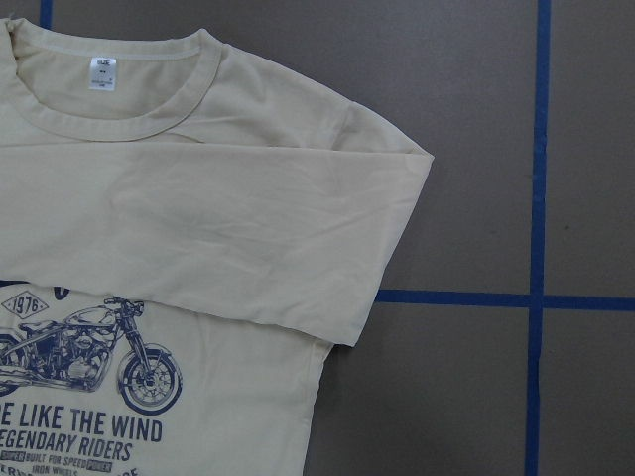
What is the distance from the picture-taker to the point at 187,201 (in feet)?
1.18

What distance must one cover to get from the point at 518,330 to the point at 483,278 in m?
0.05

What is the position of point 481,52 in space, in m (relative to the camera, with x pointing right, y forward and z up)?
(0.127, 0.357, 0.144)

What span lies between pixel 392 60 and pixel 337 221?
0.13 meters

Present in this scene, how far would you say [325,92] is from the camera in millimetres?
355

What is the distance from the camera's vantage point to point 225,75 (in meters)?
0.36

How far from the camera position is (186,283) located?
0.35 metres

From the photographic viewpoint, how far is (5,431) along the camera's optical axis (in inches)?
14.01

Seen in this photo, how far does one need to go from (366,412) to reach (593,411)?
17.1 centimetres

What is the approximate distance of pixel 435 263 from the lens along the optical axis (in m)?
0.35

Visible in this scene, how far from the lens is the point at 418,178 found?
0.34 metres

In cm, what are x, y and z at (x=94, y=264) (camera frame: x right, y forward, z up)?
(-17.6, 36.0, -2.2)

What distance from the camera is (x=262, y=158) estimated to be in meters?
0.36

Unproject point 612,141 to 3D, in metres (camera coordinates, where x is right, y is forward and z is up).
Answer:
(0.225, 0.350, 0.073)

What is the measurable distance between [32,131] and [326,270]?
0.26 metres

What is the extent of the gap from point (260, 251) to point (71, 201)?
15.6 cm

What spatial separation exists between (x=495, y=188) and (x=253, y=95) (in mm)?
201

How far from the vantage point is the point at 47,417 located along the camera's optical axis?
1.171 ft
